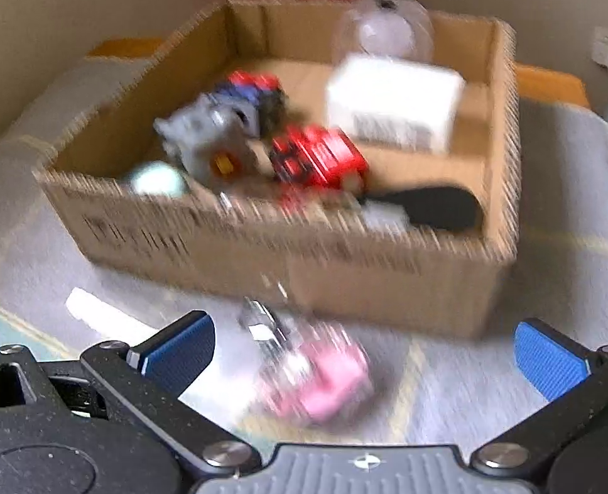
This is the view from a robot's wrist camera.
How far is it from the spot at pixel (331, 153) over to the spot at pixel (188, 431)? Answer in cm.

22.0 centimeters

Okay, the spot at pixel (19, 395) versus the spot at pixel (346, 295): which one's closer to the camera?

The spot at pixel (19, 395)

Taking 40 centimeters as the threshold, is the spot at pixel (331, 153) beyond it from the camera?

No

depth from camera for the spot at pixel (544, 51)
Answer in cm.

99.7 centimeters

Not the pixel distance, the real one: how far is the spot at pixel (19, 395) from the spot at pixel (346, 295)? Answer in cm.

16.4 centimeters

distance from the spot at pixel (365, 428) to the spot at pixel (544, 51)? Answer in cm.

113.0 centimeters

